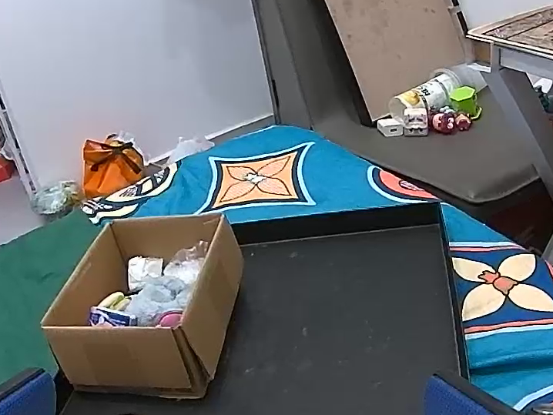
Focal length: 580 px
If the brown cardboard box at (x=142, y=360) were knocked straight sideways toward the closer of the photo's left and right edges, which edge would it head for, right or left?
Left.
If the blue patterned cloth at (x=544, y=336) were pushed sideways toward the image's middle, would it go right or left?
Left.
